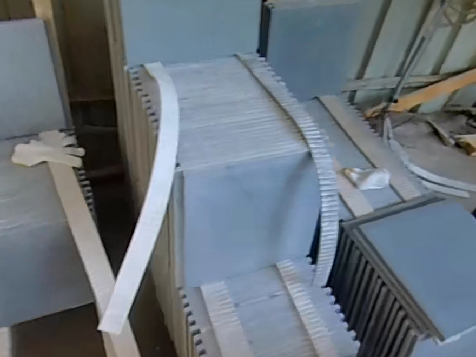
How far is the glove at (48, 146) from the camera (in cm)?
116.2
